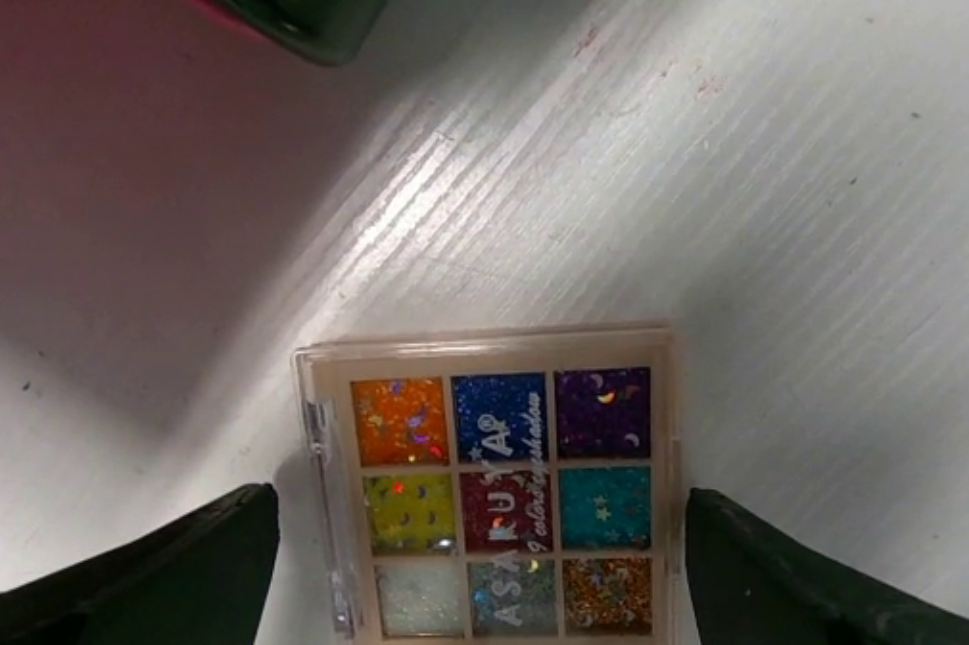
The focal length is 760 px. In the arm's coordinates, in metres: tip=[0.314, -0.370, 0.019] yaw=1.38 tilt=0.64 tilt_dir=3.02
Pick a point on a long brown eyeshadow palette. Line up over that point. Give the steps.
Long brown eyeshadow palette: pixel (499, 507)
Going straight down, the gripper lands at: (477, 500)
Error right in the image ~ 0.004 m
Error up in the image ~ -0.002 m
Image right, in the arm's axes = (cos(yaw), sin(yaw)) = (cos(1.38), sin(1.38)) = (0.190, 0.982)
Image up, in the arm's axes = (-sin(yaw), cos(yaw)) = (-0.982, 0.190)
Move = error right * image right + error up * image up = 0.004 * (0.190, 0.982) + (-0.002) * (-0.982, 0.190) = (0.003, 0.004) m
New position = tip + move = (0.314, -0.370) + (0.003, 0.004) = (0.317, -0.366) m
Distance to move = sqrt(0.003**2 + 0.004**2) = 0.005 m
Already lined up (within 0.02 m)? 0.005 < 0.02, so yes
